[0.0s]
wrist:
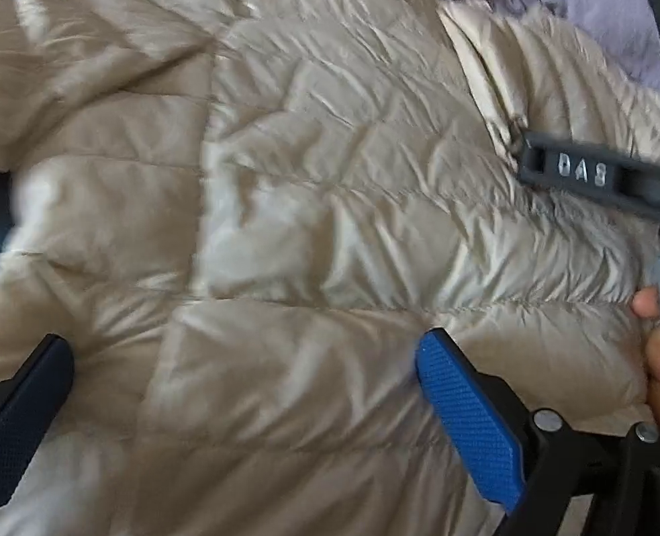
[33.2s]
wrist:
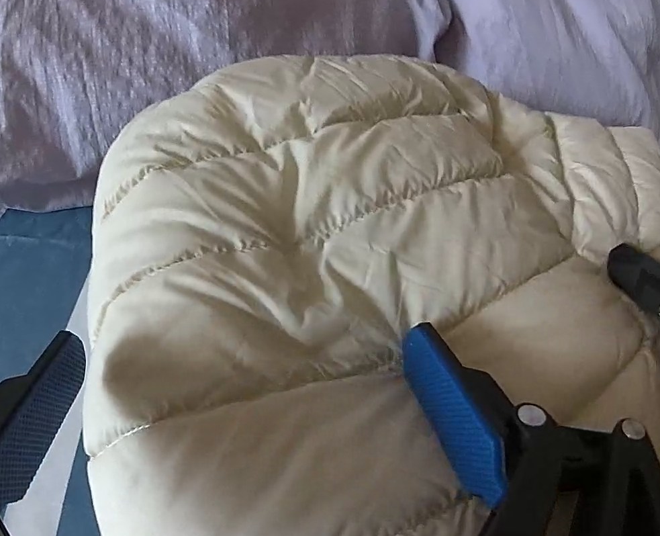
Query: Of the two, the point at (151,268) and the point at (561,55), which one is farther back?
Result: point at (561,55)
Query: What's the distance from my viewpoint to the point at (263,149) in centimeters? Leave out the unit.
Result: 13.3
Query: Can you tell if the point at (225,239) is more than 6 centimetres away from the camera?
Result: yes
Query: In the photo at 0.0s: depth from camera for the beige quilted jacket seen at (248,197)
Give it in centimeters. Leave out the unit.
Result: 12.4
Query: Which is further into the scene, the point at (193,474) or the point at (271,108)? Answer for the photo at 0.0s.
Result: point at (271,108)
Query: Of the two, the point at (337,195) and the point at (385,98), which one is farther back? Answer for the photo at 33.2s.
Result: point at (385,98)
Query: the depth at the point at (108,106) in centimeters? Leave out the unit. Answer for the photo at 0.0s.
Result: 13.1
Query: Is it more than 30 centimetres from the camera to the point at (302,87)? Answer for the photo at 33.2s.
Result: no
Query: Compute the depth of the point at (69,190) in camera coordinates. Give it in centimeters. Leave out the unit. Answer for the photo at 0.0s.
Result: 10.8
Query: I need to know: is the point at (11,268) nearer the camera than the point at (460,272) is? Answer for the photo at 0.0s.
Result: yes
